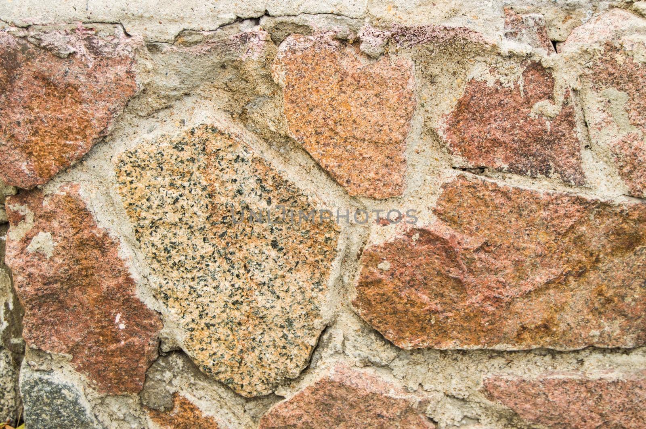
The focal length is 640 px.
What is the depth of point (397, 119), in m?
0.627
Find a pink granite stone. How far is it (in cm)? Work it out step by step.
Pixel: (78, 291)
Opposite edges: (24, 192), (136, 392)
Apparent size = sqrt((136 - 24)^2 + (392 - 192)^2) = 229 px
Actual size: about 23.8 cm
Depth = focal length * actual size / apparent size = 640 * 23.8 / 229 = 66.5 cm
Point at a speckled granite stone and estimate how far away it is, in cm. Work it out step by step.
Pixel: (225, 259)
Opposite edges: (166, 137), (292, 377)
Apparent size = sqrt((292 - 166)^2 + (377 - 137)^2) = 271 px
Actual size: about 27.6 cm
Depth = focal length * actual size / apparent size = 640 * 27.6 / 271 = 65.2 cm
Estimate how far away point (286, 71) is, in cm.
62.2
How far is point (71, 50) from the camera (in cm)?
62.3
